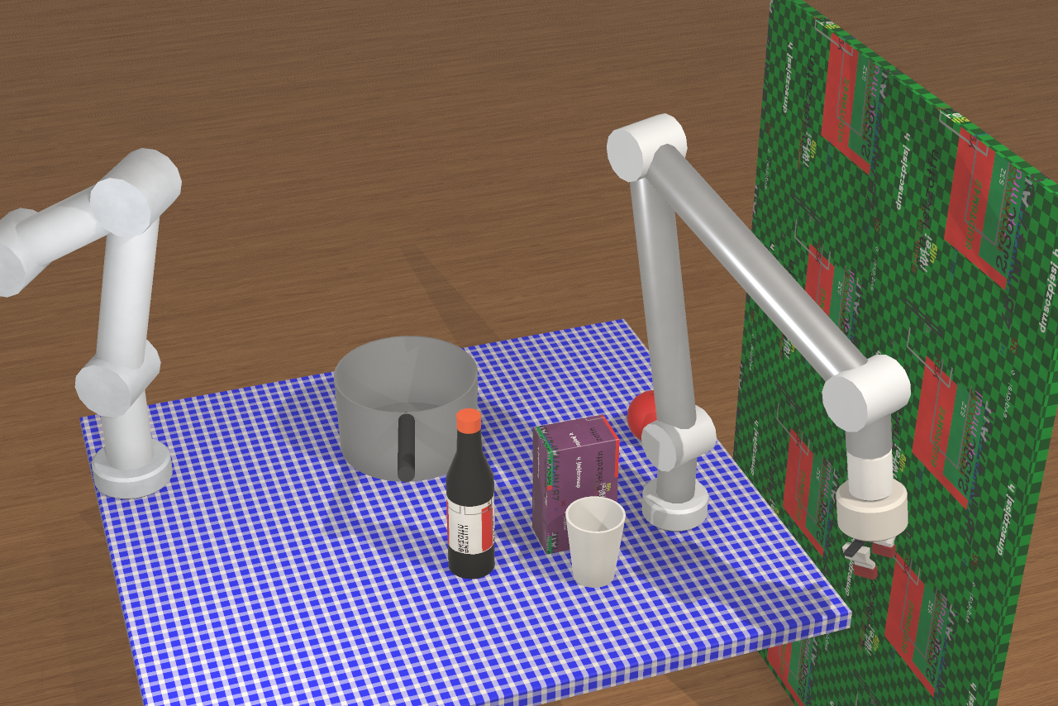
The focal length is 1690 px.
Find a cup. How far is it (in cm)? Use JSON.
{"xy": [594, 539], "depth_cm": 207.8}
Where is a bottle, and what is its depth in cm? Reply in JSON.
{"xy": [470, 503], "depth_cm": 208.1}
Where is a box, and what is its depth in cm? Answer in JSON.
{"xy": [570, 473], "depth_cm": 212.9}
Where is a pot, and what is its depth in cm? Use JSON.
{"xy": [402, 388], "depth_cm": 246.7}
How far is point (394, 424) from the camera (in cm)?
226.8
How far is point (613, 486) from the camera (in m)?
2.16
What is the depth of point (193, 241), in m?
4.28
